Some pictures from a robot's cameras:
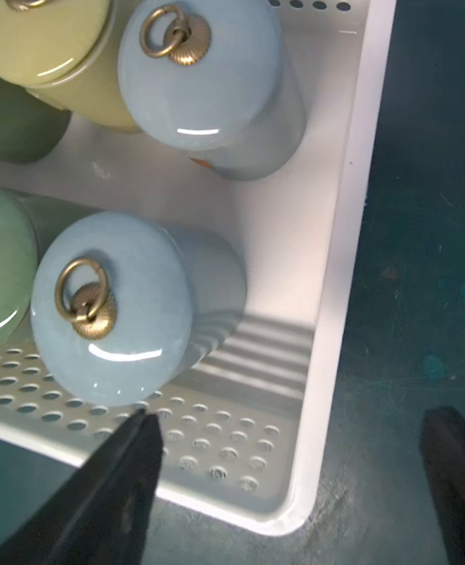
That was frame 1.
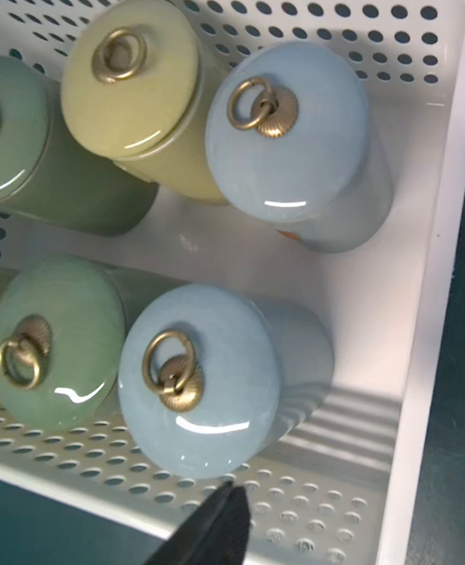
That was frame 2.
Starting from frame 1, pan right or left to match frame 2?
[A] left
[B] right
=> A
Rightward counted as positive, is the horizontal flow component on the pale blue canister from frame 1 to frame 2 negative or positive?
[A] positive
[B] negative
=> A
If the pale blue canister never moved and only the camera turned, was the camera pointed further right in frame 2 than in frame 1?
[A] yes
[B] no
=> B
